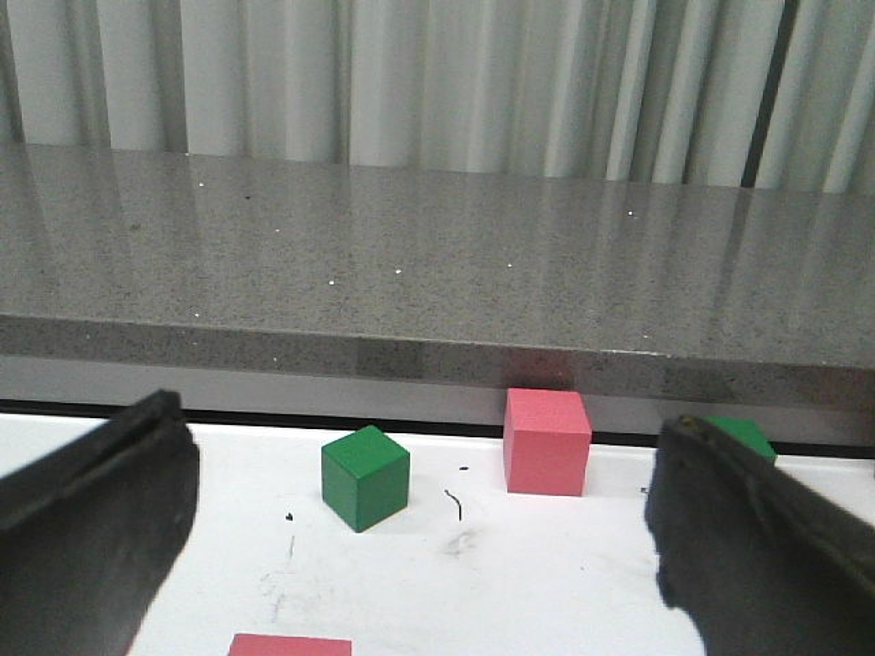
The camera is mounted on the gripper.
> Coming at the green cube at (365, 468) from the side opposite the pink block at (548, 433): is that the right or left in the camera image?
left
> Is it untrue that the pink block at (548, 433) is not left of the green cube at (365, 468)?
no
